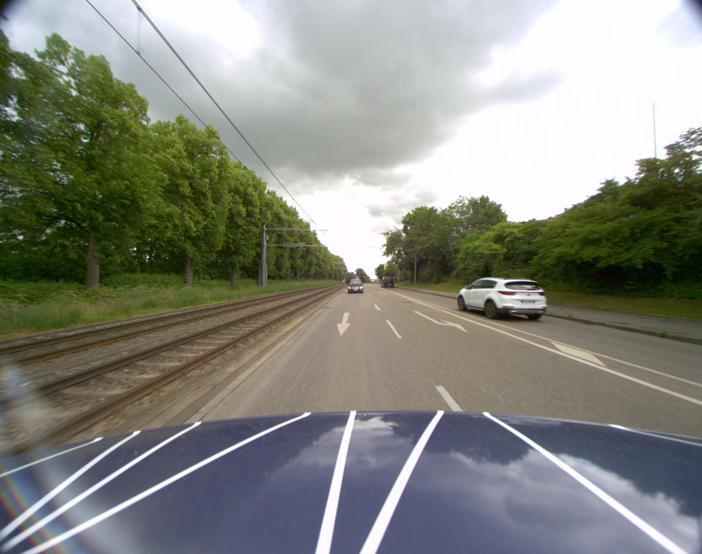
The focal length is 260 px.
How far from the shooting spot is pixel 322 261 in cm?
7544

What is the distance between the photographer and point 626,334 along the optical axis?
7.75 metres

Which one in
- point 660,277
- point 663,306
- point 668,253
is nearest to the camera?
point 663,306

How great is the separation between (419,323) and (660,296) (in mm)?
10409

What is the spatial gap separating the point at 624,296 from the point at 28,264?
90.0 ft

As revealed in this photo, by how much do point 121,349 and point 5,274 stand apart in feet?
36.7

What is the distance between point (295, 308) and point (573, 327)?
13.6 meters

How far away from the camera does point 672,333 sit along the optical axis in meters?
7.07

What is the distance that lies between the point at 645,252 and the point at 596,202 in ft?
11.4

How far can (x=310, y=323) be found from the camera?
10130mm

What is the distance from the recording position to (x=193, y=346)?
7.17 metres

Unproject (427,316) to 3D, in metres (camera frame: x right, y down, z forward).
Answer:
(3.23, 1.68, 10.92)

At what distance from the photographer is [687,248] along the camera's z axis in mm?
9740

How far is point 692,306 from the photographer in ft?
30.3

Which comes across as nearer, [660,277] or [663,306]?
[663,306]

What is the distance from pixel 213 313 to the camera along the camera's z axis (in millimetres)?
14336

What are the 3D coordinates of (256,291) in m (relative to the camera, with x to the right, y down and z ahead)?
(-9.24, 1.42, 25.43)

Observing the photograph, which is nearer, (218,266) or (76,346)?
(76,346)

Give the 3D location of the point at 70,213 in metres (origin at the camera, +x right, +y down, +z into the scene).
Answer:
(-12.83, -2.89, 12.02)

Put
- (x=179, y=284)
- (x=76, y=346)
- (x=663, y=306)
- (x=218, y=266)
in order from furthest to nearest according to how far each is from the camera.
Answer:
(x=218, y=266), (x=179, y=284), (x=663, y=306), (x=76, y=346)

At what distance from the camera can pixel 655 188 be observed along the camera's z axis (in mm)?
10368

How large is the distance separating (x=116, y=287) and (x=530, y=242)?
27032mm

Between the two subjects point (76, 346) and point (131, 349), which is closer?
point (131, 349)
